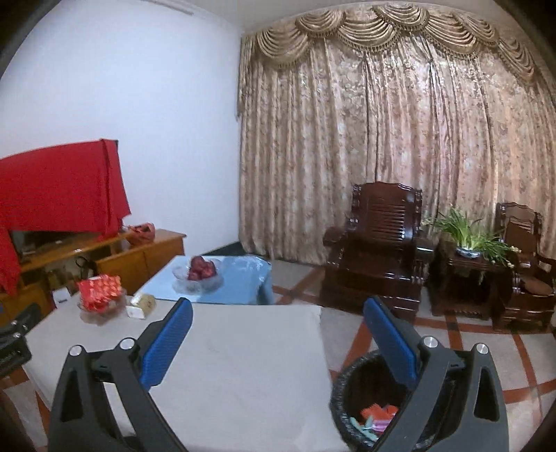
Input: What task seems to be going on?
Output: No clear task is visible; the grippers are open and holding nothing.
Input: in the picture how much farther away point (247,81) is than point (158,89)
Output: Approximately 0.95 metres
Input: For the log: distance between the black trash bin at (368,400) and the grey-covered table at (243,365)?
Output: Approximately 0.42 metres
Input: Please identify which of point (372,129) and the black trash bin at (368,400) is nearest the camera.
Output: The black trash bin at (368,400)
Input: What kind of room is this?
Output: a living room with a tiled floor
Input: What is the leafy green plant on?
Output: a small dark wooden table
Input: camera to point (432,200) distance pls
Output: Approximately 1.67 metres
